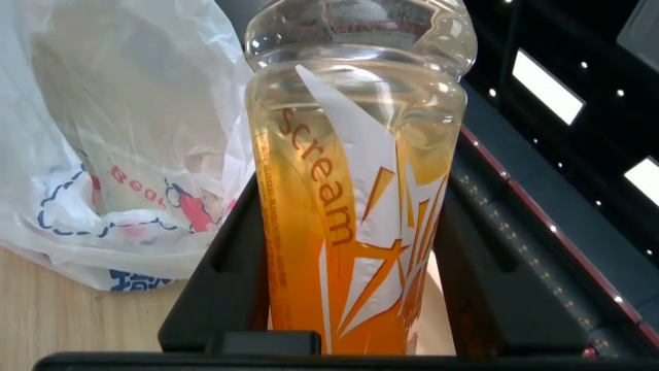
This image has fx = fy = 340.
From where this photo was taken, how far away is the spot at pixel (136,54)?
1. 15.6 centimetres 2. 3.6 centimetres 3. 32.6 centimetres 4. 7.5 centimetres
3
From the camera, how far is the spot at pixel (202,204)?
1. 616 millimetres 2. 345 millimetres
2
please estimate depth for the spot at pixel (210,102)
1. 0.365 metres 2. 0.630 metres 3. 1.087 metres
1
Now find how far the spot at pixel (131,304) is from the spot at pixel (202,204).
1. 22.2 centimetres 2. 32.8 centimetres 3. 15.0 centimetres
3
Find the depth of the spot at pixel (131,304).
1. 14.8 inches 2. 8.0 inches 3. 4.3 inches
2
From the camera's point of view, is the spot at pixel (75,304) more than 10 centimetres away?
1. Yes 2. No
1
